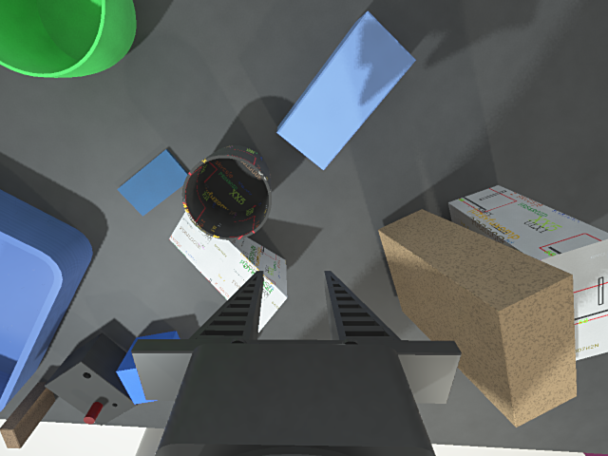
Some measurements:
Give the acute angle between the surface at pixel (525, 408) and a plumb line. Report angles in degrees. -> 78
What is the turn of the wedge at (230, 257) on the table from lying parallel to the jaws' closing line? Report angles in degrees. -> 35
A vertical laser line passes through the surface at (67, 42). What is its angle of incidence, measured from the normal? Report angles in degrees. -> 0
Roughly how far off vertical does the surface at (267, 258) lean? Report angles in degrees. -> 0
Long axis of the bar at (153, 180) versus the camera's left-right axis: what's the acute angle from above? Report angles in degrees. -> 34
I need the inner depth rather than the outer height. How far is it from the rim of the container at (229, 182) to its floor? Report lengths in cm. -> 5.6
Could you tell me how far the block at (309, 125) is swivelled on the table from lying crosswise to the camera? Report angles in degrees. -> 50
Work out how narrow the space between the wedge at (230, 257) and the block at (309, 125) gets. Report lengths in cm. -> 10.3
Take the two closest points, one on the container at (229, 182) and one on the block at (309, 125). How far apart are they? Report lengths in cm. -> 2.7
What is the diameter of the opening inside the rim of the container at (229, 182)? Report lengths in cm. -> 6.4
